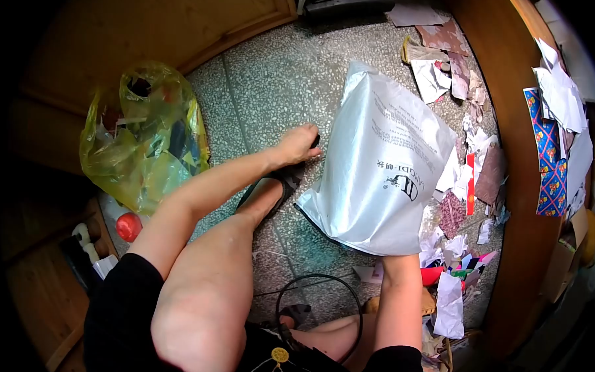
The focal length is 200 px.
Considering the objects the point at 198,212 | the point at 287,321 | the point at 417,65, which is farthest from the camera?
the point at 287,321

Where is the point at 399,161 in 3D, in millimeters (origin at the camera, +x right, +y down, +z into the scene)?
(192, -49, 349)

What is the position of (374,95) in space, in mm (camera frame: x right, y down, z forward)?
(167, -203, 395)

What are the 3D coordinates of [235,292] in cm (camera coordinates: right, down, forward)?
(-6.6, 10.9, 18.2)

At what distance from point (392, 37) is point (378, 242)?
0.569 metres

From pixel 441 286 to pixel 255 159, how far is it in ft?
2.115

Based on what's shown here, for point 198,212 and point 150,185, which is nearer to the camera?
point 198,212

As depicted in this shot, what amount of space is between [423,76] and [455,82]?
12.1 cm

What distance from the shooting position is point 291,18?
419 millimetres

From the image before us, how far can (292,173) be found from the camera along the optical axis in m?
0.486

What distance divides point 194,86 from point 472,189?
0.915 m

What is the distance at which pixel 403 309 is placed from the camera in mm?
220

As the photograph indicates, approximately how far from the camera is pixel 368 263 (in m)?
0.548

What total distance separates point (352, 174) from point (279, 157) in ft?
0.465

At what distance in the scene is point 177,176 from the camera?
0.477 metres

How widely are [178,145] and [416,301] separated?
24.45 inches

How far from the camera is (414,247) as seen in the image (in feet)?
0.917

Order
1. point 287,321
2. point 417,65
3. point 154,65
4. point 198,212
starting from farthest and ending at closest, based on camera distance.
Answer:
point 287,321 → point 417,65 → point 154,65 → point 198,212

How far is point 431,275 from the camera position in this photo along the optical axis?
49.2 cm

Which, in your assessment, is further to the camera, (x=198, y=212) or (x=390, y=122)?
(x=390, y=122)

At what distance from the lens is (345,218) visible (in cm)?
30.2

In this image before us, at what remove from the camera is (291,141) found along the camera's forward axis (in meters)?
0.398

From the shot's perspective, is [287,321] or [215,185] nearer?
[215,185]
